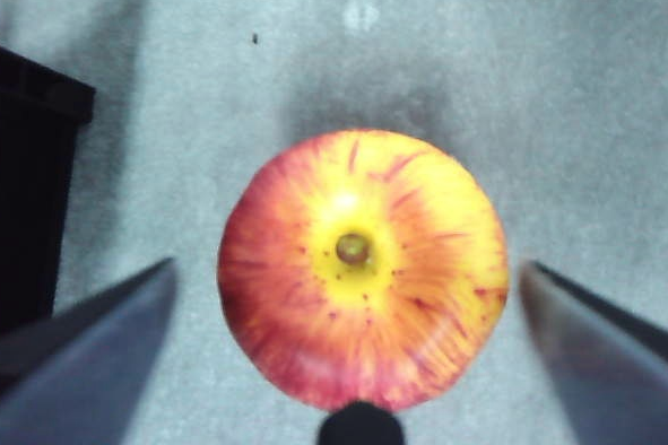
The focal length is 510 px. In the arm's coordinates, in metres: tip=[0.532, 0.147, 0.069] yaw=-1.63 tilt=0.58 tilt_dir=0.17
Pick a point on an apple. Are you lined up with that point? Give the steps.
Apple: pixel (363, 267)
Going straight down, the gripper lands at: (353, 270)
Offset right in the image ≈ 0.005 m
Offset up in the image ≈ 0.001 m
Image right, in the arm's axes = (cos(yaw), sin(yaw)) = (cos(-1.63), sin(-1.63)) = (-0.059, -0.998)
Image up, in the arm's axes = (-sin(yaw), cos(yaw)) = (0.998, -0.059)
Move = offset right × image right + offset up × image up = 0.005 × (-0.059, -0.998) + 0.001 × (0.998, -0.059) = (0.001, -0.005) m
Target = tip + move = (0.532, 0.147) + (0.001, -0.005) = (0.533, 0.142) m
Distance to move = √(0.001² + (-0.005)²) = 0.005 m
Lined up (within 0.02 m)? 0.005 < 0.02, so yes
